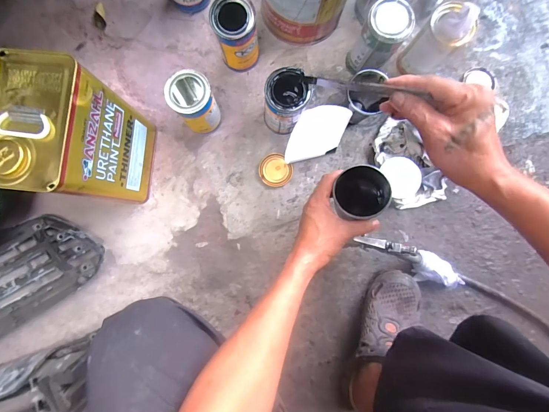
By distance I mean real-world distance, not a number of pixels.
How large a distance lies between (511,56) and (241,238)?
657 mm

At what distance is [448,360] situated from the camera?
36.9 centimetres

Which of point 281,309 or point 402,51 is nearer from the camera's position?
point 281,309

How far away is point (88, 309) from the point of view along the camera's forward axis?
1.828 feet

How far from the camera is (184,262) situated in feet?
1.883

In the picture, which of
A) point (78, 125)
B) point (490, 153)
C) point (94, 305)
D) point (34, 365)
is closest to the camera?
point (490, 153)

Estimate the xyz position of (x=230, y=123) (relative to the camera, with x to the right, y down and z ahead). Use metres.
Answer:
(-0.090, -0.169, 0.590)

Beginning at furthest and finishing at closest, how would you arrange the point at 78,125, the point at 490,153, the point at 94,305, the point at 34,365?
the point at 94,305
the point at 34,365
the point at 78,125
the point at 490,153

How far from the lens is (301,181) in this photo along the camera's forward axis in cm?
58.2

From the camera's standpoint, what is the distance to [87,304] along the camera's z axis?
0.556 m

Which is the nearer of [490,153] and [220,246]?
[490,153]

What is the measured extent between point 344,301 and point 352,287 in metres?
0.030

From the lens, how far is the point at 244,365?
310 millimetres

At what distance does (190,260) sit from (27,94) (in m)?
0.363

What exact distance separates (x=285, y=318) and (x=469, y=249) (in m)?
0.456

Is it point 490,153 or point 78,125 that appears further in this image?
point 78,125

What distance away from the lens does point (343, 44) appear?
597 mm

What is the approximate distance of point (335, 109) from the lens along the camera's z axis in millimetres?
517

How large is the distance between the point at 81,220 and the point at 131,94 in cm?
27.3

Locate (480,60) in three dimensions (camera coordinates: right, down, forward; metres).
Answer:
(0.416, -0.295, 0.603)

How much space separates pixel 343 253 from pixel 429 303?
0.198m

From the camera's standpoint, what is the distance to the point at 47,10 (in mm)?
574

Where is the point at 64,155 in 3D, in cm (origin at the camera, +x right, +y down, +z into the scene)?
(-24.7, -5.9, 33.2)
